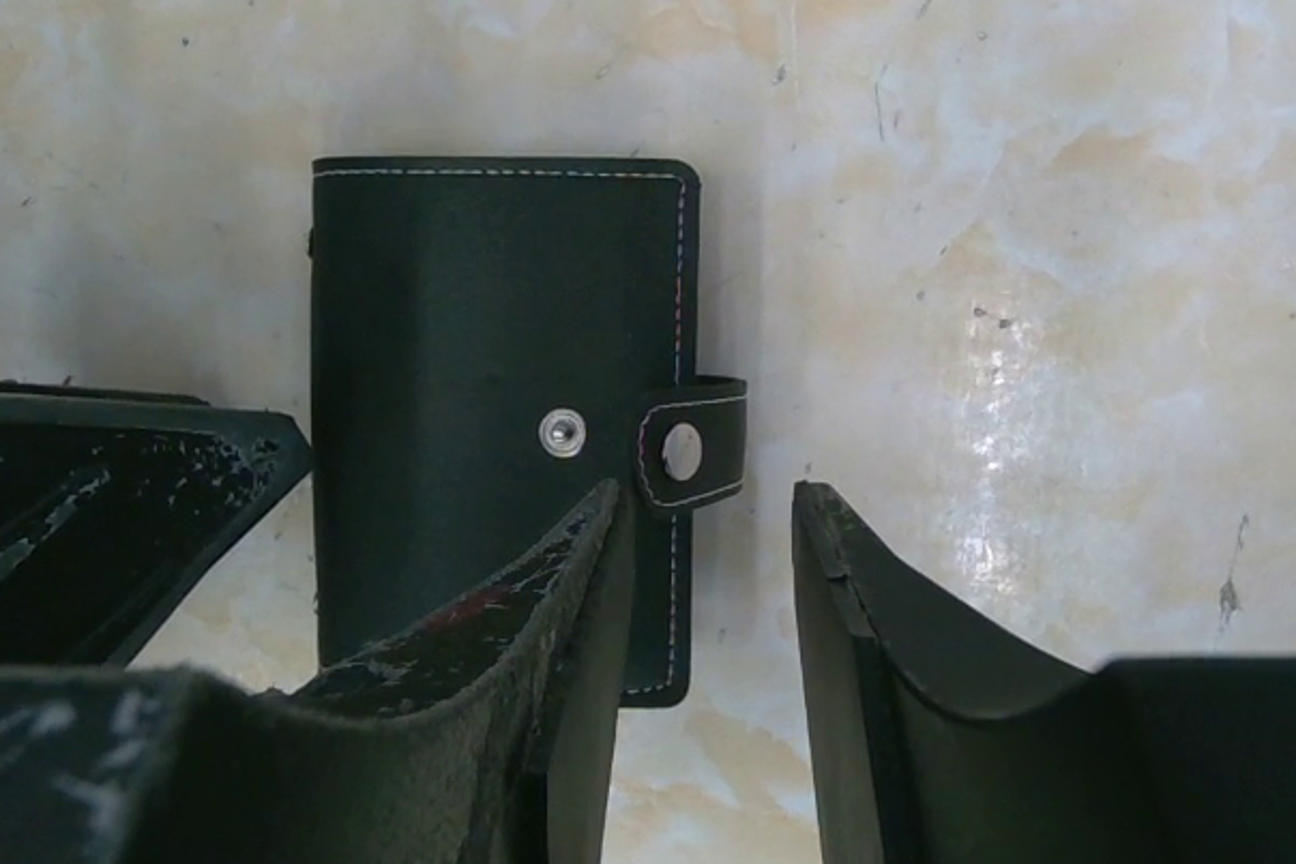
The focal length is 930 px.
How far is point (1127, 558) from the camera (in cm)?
19.5
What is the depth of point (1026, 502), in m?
0.20
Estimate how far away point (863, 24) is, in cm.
19.1
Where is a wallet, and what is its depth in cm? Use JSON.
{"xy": [509, 386], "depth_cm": 17.5}
